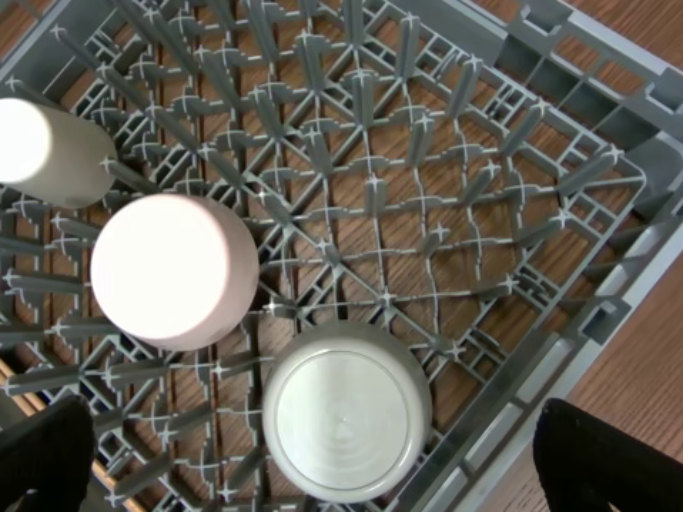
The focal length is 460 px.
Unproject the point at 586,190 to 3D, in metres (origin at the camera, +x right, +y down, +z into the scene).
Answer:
(0.190, -0.051, 0.371)

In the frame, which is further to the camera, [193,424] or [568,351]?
[193,424]

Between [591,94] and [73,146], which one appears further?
[591,94]

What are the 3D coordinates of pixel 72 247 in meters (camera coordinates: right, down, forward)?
(-0.234, -0.007, 0.385)

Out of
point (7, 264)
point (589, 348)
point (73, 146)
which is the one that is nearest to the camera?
point (589, 348)

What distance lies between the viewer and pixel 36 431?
0.074 m

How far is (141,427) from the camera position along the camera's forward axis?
0.369 m

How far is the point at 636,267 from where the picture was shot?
291 mm

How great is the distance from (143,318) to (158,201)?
0.079 meters

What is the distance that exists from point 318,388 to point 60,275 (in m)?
0.248

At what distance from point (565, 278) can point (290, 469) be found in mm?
247

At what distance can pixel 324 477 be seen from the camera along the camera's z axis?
0.899 feet

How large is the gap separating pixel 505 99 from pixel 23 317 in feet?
1.488

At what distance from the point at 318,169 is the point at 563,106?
19.8 centimetres

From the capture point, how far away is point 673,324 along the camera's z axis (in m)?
0.365

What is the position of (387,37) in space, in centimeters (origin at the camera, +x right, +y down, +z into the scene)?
(3.9, -18.8, 40.0)

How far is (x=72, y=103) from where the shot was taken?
0.419m

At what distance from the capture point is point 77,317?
1.252 feet

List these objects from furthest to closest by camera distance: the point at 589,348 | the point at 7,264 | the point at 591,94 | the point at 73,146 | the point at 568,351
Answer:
the point at 7,264 > the point at 591,94 > the point at 73,146 > the point at 568,351 > the point at 589,348

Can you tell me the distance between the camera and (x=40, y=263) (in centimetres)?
39.2

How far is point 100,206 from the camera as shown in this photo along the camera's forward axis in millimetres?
394

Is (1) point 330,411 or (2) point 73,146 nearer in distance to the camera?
(1) point 330,411

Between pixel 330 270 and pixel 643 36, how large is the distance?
0.327m
